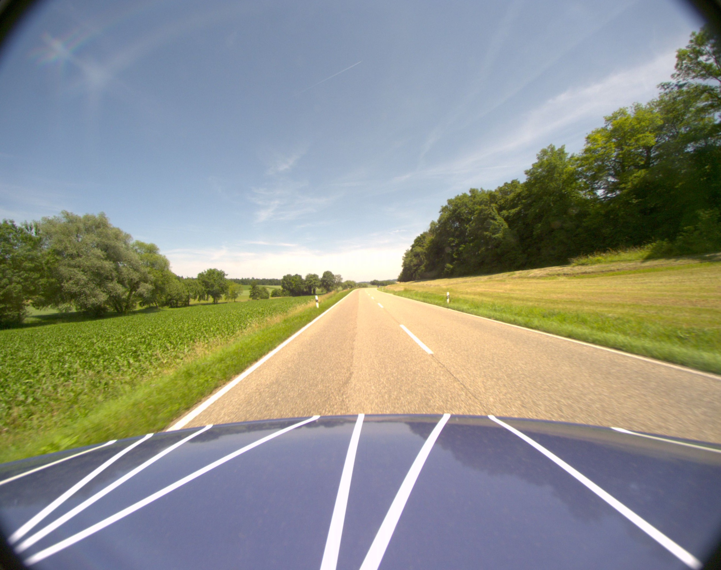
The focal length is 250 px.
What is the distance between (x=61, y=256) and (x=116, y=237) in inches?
391

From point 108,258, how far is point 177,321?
4816 centimetres

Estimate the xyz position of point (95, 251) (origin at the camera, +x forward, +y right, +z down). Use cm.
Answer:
(5196, -5466, -747)

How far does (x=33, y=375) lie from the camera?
30.3 ft

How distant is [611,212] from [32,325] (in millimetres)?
91228

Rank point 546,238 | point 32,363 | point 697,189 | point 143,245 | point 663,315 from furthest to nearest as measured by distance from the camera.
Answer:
1. point 143,245
2. point 546,238
3. point 697,189
4. point 32,363
5. point 663,315

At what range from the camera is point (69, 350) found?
14.6 m

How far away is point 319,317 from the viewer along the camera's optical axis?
44.5 ft

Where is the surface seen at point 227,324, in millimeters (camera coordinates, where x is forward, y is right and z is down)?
(21484, -11368, 3091)

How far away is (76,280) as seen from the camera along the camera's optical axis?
48835 millimetres

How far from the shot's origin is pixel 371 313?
14407 mm

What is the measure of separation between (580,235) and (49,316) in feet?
348

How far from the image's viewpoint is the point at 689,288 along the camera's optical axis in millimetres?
11108

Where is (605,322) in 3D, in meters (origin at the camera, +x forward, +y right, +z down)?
(7.83, 7.54, 1.07)

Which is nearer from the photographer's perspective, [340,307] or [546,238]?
[340,307]

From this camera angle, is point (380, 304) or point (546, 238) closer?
point (380, 304)

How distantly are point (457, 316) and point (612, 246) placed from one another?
3207cm

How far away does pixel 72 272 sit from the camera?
49618 mm

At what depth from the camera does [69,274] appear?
159 ft

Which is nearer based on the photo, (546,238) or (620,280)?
(620,280)

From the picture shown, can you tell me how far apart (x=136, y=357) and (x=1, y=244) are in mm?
55483

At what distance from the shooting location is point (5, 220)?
43.1m

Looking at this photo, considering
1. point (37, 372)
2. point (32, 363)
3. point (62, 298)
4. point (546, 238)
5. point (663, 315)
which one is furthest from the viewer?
point (62, 298)
